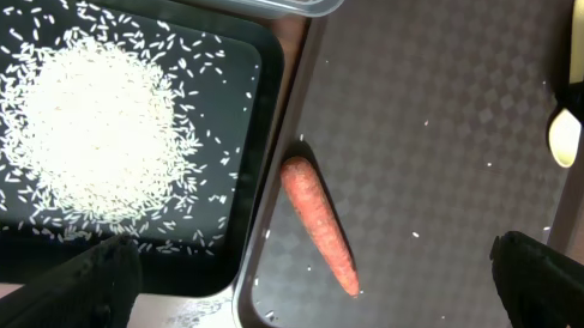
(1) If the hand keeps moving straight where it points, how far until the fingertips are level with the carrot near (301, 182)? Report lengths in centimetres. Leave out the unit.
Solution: 16.5
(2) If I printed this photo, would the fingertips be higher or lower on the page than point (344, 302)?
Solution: higher
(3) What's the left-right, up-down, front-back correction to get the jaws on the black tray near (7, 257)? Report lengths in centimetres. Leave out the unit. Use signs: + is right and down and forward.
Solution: (-20.0, 12.2, 11.5)
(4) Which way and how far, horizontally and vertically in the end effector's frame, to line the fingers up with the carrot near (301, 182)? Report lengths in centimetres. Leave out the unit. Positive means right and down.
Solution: (-0.8, 9.7)
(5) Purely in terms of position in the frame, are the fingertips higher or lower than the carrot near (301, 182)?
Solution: lower
